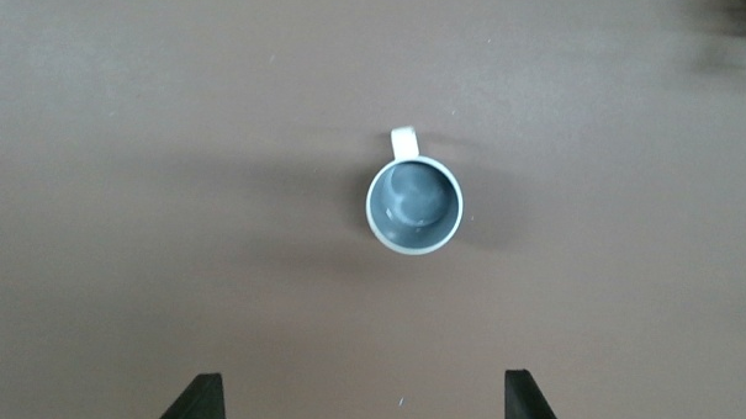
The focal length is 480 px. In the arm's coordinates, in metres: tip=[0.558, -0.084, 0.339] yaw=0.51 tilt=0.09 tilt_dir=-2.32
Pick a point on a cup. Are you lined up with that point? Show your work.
Cup: pixel (414, 197)
Going straight down, the gripper lands at: (413, 214)
Error right in the picture: about 0.002 m
Error up in the picture: about 0.018 m
Picture right, in the arm's axes = (cos(yaw), sin(yaw)) = (cos(0.51), sin(0.51)) = (0.873, 0.488)
Picture up, in the arm's axes = (-sin(yaw), cos(yaw)) = (-0.488, 0.873)
Move = error right * picture right + error up * picture up = 0.002 * (0.873, 0.488) + 0.018 * (-0.488, 0.873) = (-0.007, 0.017) m
New position = tip + move = (0.558, -0.084) + (-0.007, 0.017) = (0.551, -0.067) m
Length of the move = sqrt((-0.007)^2 + 0.017^2) = 0.018 m
Lined up (within 0.02 m)? 0.018 < 0.02, so yes
